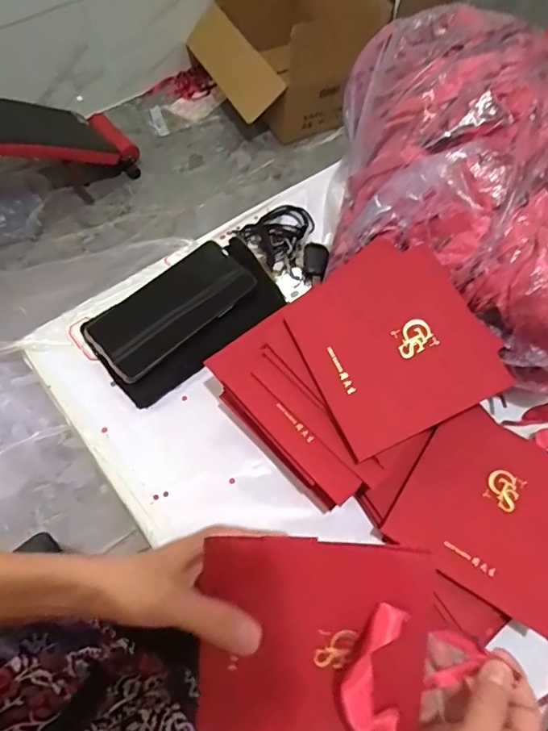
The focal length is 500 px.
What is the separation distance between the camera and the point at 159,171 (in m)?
1.690

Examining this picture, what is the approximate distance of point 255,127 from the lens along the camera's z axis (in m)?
1.785

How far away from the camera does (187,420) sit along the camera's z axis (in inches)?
18.82

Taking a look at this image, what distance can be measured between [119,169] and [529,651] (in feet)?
5.603

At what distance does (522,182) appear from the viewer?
41.1 cm

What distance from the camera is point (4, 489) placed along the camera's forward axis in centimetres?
125.1

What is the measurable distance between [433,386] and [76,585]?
291 mm

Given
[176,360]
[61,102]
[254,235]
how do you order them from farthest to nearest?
[61,102] > [254,235] > [176,360]

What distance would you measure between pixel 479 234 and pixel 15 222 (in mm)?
1575

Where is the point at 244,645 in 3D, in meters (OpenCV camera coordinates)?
(-0.016, 0.157, 0.280)

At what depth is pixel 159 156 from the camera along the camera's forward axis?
5.567 feet

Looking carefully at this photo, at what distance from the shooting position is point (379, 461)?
397 millimetres

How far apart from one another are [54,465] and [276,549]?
112.7 cm

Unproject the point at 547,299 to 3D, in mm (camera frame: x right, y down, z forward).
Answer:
(225, -54, 411)

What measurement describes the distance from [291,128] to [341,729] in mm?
1794

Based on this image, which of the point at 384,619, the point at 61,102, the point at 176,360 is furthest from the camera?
the point at 61,102

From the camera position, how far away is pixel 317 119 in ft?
5.770

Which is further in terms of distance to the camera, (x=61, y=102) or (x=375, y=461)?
(x=61, y=102)

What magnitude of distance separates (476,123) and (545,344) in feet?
0.652

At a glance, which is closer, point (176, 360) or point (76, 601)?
point (76, 601)

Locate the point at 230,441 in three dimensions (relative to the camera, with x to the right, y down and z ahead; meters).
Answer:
(-0.040, 0.071, 0.466)

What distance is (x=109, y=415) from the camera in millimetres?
475

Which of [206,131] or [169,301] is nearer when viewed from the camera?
[169,301]
